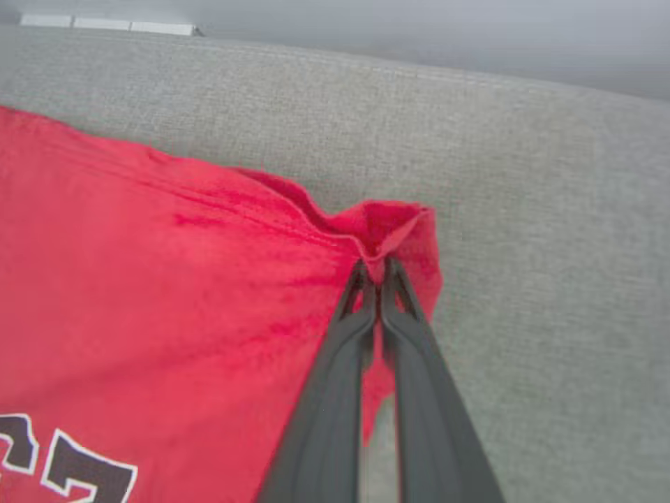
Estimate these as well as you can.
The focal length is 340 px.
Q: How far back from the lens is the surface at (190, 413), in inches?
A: 6.9 inches
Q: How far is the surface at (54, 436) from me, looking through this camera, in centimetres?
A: 18.2 centimetres
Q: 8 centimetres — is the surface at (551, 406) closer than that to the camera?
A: No
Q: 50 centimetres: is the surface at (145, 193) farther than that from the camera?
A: No
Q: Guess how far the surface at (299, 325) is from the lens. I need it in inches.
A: 6.9 inches
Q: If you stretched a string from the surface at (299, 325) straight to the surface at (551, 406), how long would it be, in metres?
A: 0.126 metres
